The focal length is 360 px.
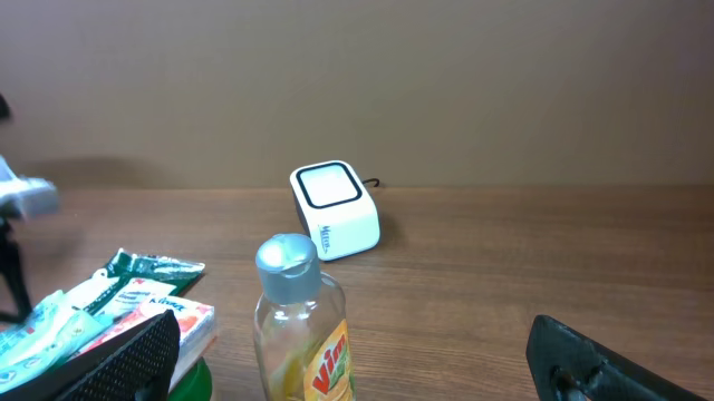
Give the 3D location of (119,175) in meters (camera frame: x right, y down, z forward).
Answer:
(-0.485, -0.050, 0.746)

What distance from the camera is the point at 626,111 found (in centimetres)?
51.5

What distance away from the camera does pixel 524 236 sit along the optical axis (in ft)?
1.519

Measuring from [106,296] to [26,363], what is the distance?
0.336ft

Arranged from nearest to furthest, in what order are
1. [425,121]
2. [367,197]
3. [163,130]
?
1. [367,197]
2. [425,121]
3. [163,130]

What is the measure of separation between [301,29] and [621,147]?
515 millimetres

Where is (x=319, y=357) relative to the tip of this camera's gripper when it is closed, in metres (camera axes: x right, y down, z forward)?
(-0.018, 0.048, 0.096)

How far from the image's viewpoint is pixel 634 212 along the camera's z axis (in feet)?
1.611

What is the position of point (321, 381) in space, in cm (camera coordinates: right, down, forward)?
(-1.7, 9.9, 19.5)

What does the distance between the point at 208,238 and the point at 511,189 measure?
480 millimetres

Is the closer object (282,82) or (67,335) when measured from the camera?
(67,335)

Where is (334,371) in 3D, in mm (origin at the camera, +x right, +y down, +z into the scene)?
(-11, 96, 201)

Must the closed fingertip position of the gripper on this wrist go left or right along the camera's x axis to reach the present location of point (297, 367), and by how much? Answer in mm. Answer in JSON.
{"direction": "left", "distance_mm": 29}

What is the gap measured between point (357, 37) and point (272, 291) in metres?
0.462

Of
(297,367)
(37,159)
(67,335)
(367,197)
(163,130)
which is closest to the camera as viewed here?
(297,367)

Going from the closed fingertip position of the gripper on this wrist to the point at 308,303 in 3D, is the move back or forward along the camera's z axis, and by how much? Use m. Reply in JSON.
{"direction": "forward", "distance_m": 0.090}

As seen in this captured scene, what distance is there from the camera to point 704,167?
0.531 meters

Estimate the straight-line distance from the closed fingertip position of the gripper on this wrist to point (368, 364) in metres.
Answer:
0.239

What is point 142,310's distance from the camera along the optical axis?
23.0cm

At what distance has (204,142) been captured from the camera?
671mm

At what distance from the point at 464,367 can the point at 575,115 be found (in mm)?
423

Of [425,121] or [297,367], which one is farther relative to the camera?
[425,121]

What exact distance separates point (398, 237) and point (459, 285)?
4.69 inches

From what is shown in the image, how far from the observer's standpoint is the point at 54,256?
530 mm

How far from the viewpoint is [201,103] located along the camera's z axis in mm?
635

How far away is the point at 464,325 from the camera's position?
13.28 inches

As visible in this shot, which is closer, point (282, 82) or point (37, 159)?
point (282, 82)
